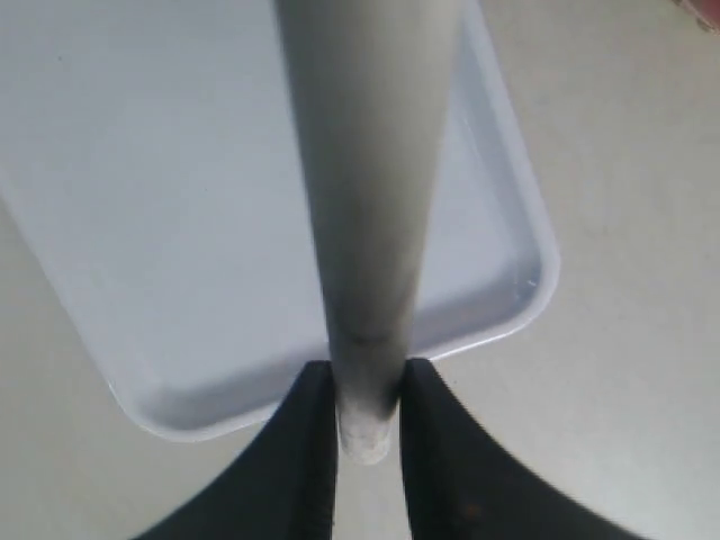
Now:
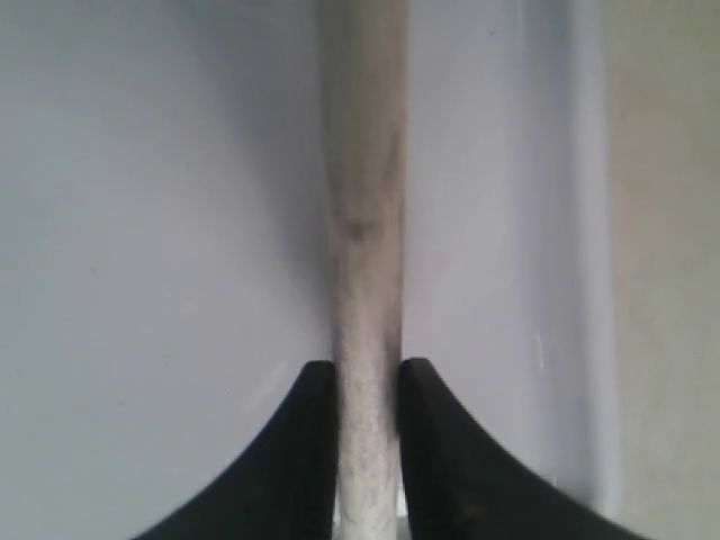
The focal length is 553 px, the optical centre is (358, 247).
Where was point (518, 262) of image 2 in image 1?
[462, 110]
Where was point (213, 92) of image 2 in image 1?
[250, 58]
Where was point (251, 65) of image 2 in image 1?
[267, 35]
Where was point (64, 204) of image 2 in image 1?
[184, 150]
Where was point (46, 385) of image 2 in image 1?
[202, 265]
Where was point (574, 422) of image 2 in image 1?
[528, 205]
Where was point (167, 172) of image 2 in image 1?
[236, 115]
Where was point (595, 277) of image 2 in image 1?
[515, 106]
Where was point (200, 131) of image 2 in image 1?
[249, 83]
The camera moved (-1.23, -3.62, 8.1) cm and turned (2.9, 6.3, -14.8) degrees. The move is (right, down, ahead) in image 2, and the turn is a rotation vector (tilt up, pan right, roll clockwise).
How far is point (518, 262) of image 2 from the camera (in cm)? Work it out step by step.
Match in image 1: (462, 110)
Lens distortion: small
With the camera's turn undone = (462, 110) rotated by (-2.9, -6.3, 14.8) degrees = (427, 164)
Shift in y = 164 - 262 = -98 px
Pixels from centre = 164 - 247 = -83 px
Depth = (focal length × move down - pixels from centre × move ahead) / shift = (553 × (-3.62) - (-83) × 8.1) / (-98) = (-2001.86 - (-672.3)) / (-98) = -1329.56 / (-98) = 13.6 cm
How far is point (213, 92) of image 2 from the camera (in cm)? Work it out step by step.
Match in image 1: (250, 58)
Lens distortion: small
With the camera's turn undone = (250, 58) rotated by (-2.9, -6.3, 14.8) degrees = (238, 55)
Shift in y = 55 - 92 = -37 px
Pixels from centre = 55 - 247 = -192 px
Depth = (focal length × move down - pixels from centre × move ahead) / shift = (553 × (-3.62) - (-192) × 8.1) / (-37) = (-2001.86 - (-1555.2)) / (-37) = -446.66 / (-37) = 12.1 cm
